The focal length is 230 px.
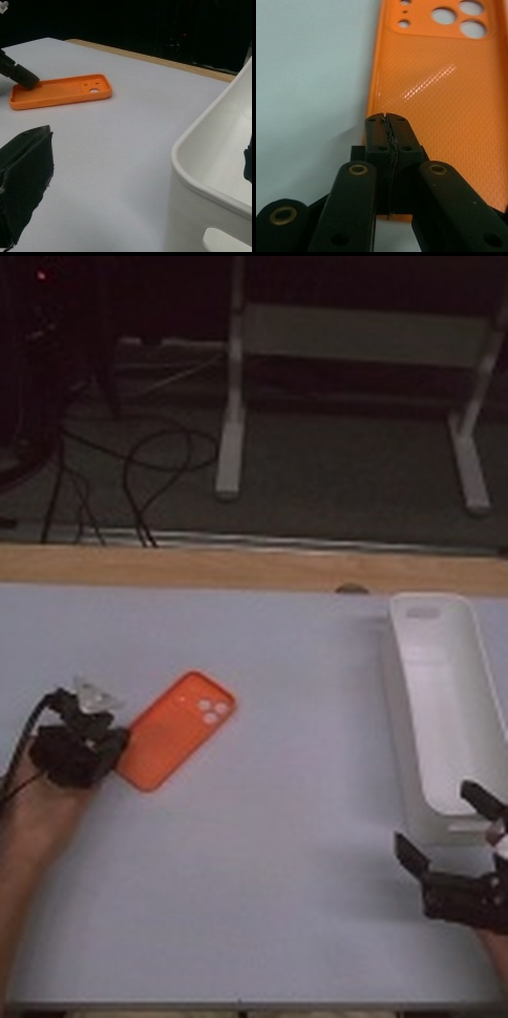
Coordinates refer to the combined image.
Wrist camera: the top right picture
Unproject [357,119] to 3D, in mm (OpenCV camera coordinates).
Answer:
(-13, -4, 120)

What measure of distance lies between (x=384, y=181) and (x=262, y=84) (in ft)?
0.32

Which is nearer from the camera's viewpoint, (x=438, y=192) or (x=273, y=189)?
(x=438, y=192)

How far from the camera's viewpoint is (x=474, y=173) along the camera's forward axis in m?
0.10

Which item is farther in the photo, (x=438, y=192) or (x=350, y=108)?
(x=350, y=108)

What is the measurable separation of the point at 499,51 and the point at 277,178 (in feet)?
0.46

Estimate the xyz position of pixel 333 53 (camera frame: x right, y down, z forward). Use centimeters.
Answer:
(-3.0, -4.4, 13.7)

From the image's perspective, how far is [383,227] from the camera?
0.318ft

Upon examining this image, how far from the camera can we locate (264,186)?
0.337 feet

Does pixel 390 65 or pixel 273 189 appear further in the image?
pixel 390 65

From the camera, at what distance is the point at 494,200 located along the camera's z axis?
0.10m

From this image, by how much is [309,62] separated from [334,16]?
1.60 inches

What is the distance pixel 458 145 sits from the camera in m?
0.11

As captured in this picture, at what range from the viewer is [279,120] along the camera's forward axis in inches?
4.61

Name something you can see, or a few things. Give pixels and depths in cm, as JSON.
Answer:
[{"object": "case", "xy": [449, 94], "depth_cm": 12.0}]

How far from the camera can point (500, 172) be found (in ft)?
0.34

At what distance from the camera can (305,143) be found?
0.11 metres
